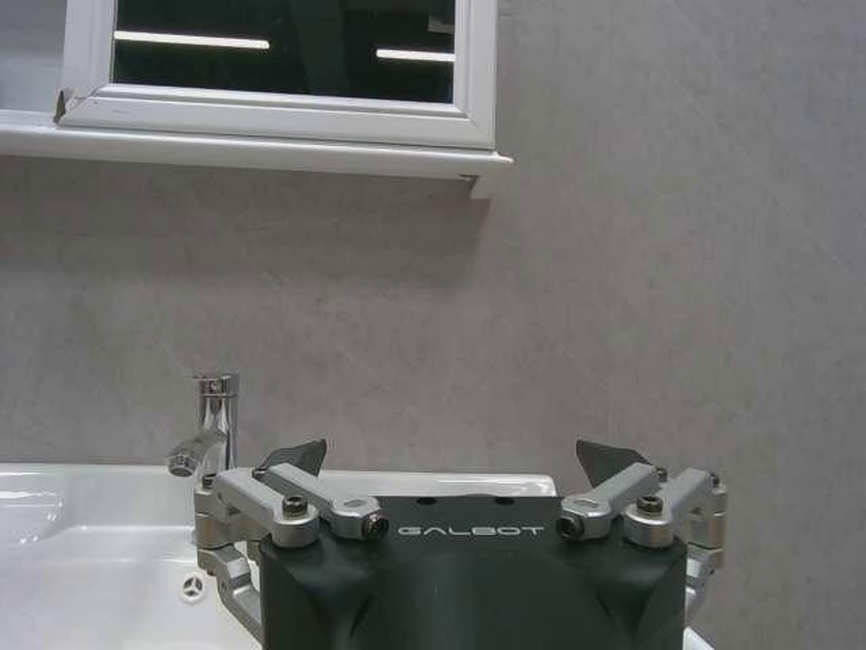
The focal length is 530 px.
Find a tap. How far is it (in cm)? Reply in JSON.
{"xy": [221, 389], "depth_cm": 57.6}
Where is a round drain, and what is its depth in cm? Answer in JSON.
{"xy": [194, 581], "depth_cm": 53.4}
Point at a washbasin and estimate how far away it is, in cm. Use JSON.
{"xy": [100, 574], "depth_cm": 52.9}
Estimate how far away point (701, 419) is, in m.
0.704
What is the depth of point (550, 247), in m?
0.706
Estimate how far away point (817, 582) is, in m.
0.698
